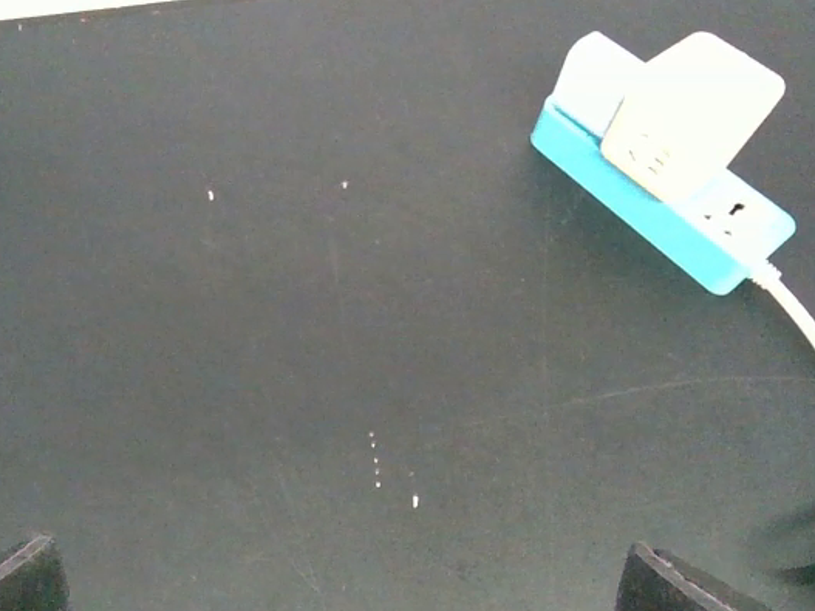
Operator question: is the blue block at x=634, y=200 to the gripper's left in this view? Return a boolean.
false
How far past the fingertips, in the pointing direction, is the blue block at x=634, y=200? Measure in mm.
About 296mm.
